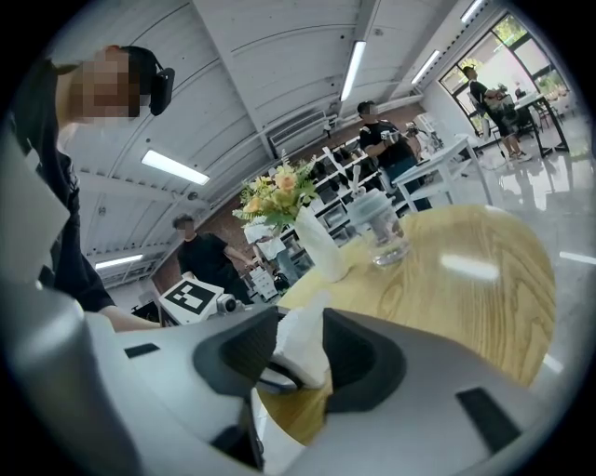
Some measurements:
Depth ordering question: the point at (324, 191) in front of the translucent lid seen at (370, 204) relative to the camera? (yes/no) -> no
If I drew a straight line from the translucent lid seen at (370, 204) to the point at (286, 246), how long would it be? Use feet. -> 8.0
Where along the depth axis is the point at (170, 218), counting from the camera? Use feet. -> 8.8
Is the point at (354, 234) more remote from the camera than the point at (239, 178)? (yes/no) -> no
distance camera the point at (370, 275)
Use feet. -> 0.9
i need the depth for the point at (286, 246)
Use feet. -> 8.7
